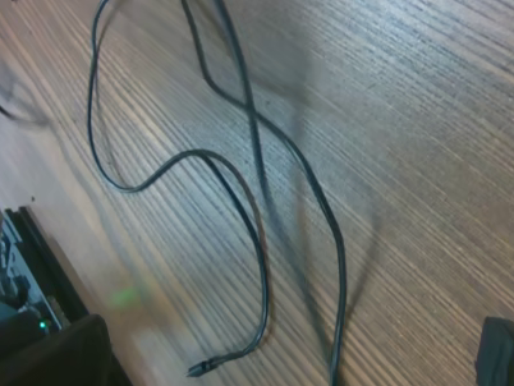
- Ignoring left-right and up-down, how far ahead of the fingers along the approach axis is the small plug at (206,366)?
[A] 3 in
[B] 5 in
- [B] 5 in
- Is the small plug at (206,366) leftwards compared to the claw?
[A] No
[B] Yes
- [B] Yes
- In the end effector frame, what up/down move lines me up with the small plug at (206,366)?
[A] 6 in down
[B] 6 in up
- [A] 6 in down
